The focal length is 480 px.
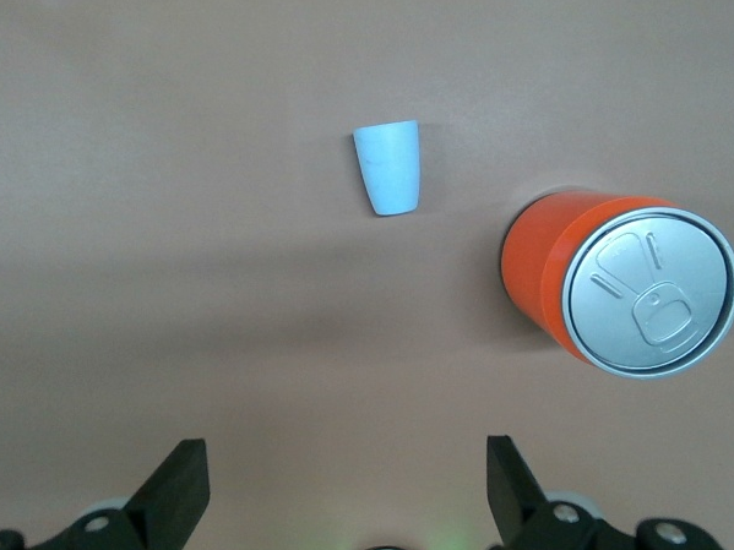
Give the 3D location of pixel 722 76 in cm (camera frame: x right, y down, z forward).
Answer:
(44.2, -24.7, 57.1)

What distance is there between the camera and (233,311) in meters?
0.66

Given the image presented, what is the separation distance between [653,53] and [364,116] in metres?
0.37

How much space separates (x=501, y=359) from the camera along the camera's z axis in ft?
2.16

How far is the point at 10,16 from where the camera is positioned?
592mm

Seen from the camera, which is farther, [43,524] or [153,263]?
[43,524]

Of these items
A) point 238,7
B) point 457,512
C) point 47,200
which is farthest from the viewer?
point 457,512

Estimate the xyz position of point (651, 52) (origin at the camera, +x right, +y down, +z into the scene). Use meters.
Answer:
(0.351, -0.276, 0.569)

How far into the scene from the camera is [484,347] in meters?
0.66

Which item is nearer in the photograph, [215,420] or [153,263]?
[153,263]

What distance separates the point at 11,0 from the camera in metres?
0.59

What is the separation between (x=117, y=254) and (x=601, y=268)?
59.8 centimetres

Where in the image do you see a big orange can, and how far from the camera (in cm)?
(542,262), 48.0 cm

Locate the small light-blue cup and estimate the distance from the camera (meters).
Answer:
[387,167], 0.552 meters

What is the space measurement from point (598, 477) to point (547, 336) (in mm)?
238

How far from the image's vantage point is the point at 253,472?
71.1cm

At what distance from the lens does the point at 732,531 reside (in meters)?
0.70

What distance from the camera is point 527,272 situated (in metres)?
0.52

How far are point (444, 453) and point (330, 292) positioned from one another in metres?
0.29
